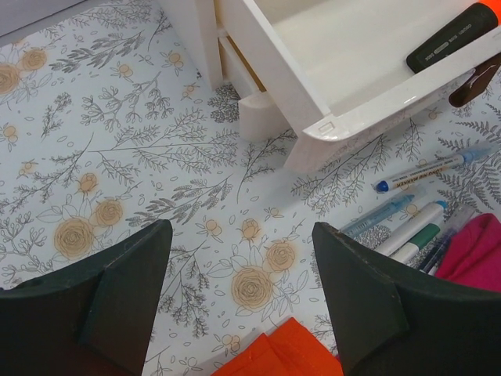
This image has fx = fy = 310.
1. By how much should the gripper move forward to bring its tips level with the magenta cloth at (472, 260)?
5.1 cm
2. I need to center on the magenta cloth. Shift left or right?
Right
